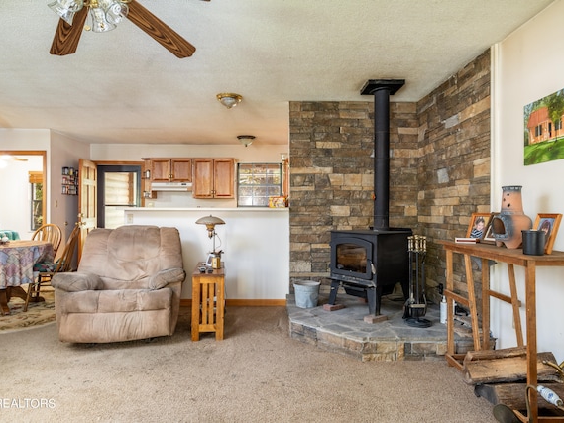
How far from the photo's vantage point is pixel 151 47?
2.70 meters

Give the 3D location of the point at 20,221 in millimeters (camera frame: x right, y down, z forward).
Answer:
(-5401, 205, 7303)

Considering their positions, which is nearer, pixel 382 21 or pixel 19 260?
pixel 382 21

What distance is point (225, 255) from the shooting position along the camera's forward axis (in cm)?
435

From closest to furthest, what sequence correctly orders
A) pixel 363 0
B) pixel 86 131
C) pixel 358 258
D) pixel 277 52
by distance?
pixel 363 0
pixel 277 52
pixel 358 258
pixel 86 131

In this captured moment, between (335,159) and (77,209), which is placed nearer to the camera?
(335,159)

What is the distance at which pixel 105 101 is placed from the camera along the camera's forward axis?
408 cm

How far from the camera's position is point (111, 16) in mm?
1622

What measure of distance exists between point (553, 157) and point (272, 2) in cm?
193

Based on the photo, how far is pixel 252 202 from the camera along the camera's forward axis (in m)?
6.89

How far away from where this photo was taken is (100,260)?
11.5 feet

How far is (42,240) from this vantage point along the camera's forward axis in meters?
4.67

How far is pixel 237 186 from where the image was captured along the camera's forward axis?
271 inches

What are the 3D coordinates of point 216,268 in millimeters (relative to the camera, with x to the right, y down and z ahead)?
(-630, 554, 3401)

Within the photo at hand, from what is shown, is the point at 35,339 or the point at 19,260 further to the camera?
the point at 19,260

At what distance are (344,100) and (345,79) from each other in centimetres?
64

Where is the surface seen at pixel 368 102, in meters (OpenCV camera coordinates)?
(0.98, -1.24, 4.02)

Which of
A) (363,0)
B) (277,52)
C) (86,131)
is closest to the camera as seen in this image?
(363,0)

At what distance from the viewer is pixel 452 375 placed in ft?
8.15

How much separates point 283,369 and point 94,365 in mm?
1423

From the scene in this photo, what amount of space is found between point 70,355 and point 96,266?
88 cm

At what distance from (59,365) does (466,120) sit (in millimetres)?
3799

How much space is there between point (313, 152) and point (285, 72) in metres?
1.06
